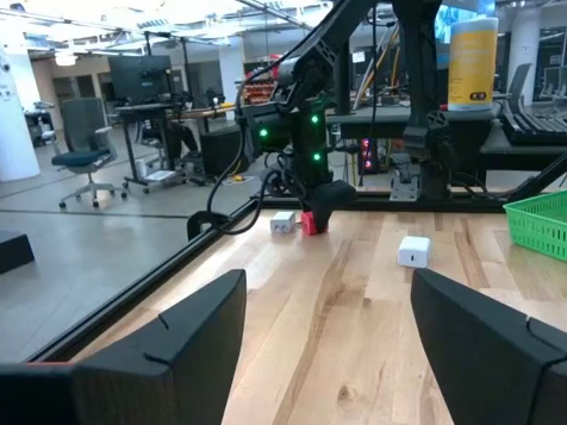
**What distance separates the surface at (x=137, y=29) from the surface at (x=485, y=177)?**
15.9 ft

**In this image, which is closer: the surface at (x=54, y=238) or the surface at (x=305, y=136)?**
the surface at (x=305, y=136)

**From the camera, how far is the surface at (x=485, y=177)?**
3.2 ft

**Kindly provide the distance between the surface at (x=305, y=136) and the surface at (x=54, y=238).**
11.1 ft

**Tell me if the surface at (x=108, y=217) is beyond 7 ft from the camera. Return a boolean.**
true

**What distance is there between the surface at (x=186, y=342) and the surface at (x=12, y=291)?**
9.7 ft

**What's the range from the camera to the surface at (x=186, y=342)?**
0.2 ft

